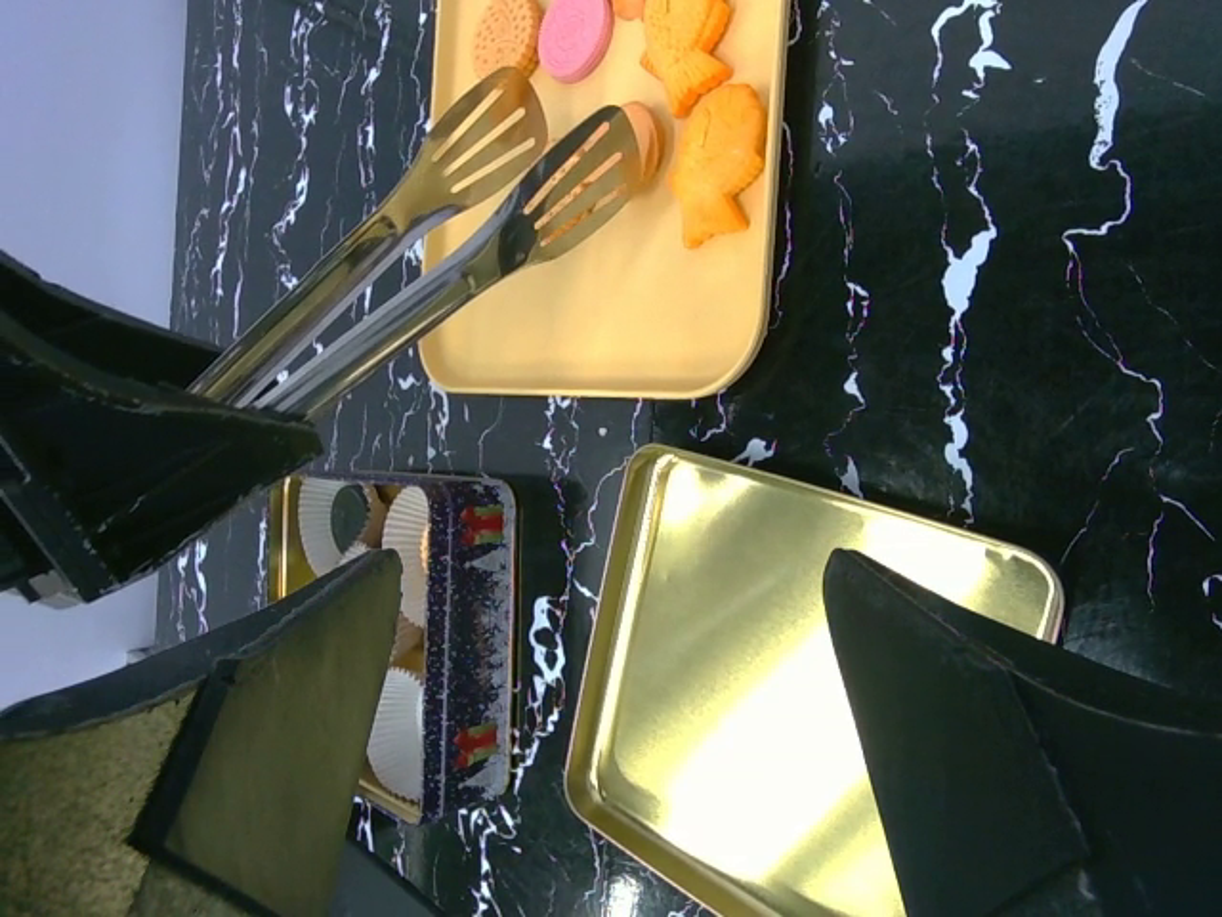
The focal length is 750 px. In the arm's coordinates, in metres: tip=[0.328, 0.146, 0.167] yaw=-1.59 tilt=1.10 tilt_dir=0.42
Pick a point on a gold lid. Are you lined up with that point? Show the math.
Gold lid: at (802, 669)
Where the gripper would land, going straight down: (892, 541)
Offset right in the picture: about -0.038 m
Offset up in the picture: about -0.050 m
Picture right, in the arm's axes = (cos(yaw), sin(yaw)) = (cos(-1.59), sin(-1.59)) = (-0.019, -1.000)
Picture up, in the arm's axes = (-sin(yaw), cos(yaw)) = (1.000, -0.019)
Move = offset right * picture right + offset up * picture up = -0.038 * (-0.019, -1.000) + (-0.050) * (1.000, -0.019) = (-0.049, 0.039) m
Goal = tip + move = (0.328, 0.146) + (-0.049, 0.039) = (0.279, 0.185) m
Distance to move = sqrt((-0.049)^2 + 0.039^2) = 0.063 m
Lined up (within 0.02 m)? 0.063 >= 0.02, so no
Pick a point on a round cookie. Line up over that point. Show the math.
Round cookie: at (646, 136)
Where the gripper would land, going straight down: (892, 541)
Offset right in the picture: about -0.090 m
Offset up in the picture: about 0.171 m
Picture right, in the arm's axes = (cos(yaw), sin(yaw)) = (cos(-1.59), sin(-1.59)) = (-0.019, -1.000)
Picture up, in the arm's axes = (-sin(yaw), cos(yaw)) = (1.000, -0.019)
Move = offset right * picture right + offset up * picture up = -0.090 * (-0.019, -1.000) + 0.171 * (1.000, -0.019) = (0.173, 0.087) m
Goal = tip + move = (0.328, 0.146) + (0.173, 0.087) = (0.501, 0.233) m
Distance to move = sqrt(0.173^2 + 0.087^2) = 0.194 m
Lined up already (within 0.02 m)? 0.194 >= 0.02, so no
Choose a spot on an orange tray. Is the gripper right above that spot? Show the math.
Orange tray: at (611, 308)
Where the gripper would land, going straight down: (892, 541)
Offset right in the picture: about -0.125 m
Offset up in the picture: about 0.107 m
Picture right, in the arm's axes = (cos(yaw), sin(yaw)) = (cos(-1.59), sin(-1.59)) = (-0.019, -1.000)
Picture up, in the arm's axes = (-sin(yaw), cos(yaw)) = (1.000, -0.019)
Move = offset right * picture right + offset up * picture up = -0.125 * (-0.019, -1.000) + 0.107 * (1.000, -0.019) = (0.109, 0.123) m
Goal = tip + move = (0.328, 0.146) + (0.109, 0.123) = (0.437, 0.269) m
Distance to move = sqrt(0.109^2 + 0.123^2) = 0.164 m
Lined up (within 0.02 m)? 0.164 >= 0.02, so no
